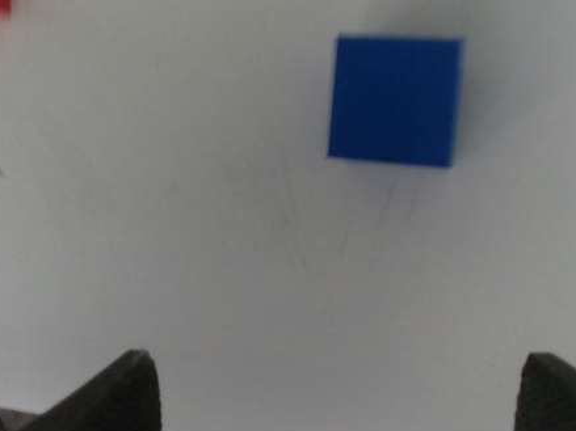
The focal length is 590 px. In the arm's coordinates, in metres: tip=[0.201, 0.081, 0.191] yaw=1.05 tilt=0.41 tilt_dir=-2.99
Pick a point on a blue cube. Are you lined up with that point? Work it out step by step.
Blue cube: pixel (398, 72)
Spot straight below the gripper: (417, 283)
Gap right in the image ≈ -0.004 m
Gap up in the image ≈ 0.093 m
Image right, in the arm's axes = (cos(yaw), sin(yaw)) = (cos(1.05), sin(1.05)) = (0.498, 0.867)
Image up, in the arm's axes = (-sin(yaw), cos(yaw)) = (-0.867, 0.498)
Move = gap right * image right + gap up * image up = -0.004 * (0.498, 0.867) + 0.093 * (-0.867, 0.498) = (-0.083, 0.043) m
Target = tip + move = (0.201, 0.081) + (-0.083, 0.043) = (0.118, 0.124) m
Distance to move = sqrt((-0.083)^2 + 0.043^2) = 0.093 m
Lined up (within 0.02 m)? 0.093 >= 0.02, so no
